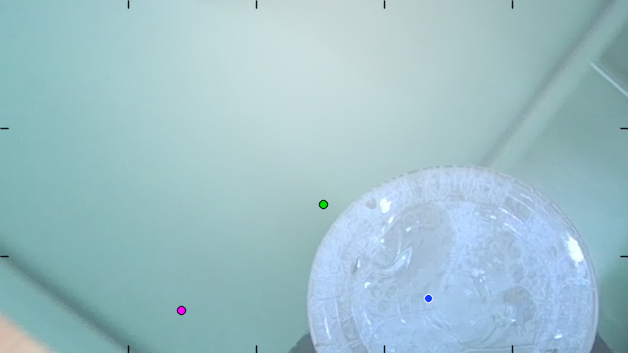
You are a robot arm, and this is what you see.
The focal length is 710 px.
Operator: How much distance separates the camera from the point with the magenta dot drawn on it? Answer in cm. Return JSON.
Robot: {"answer_cm": 19.1}
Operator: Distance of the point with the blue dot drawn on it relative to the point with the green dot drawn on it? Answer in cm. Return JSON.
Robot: {"answer_cm": 9.4}
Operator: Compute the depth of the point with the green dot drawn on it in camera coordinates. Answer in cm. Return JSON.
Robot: {"answer_cm": 19.3}
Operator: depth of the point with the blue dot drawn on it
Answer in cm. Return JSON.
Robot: {"answer_cm": 10.0}
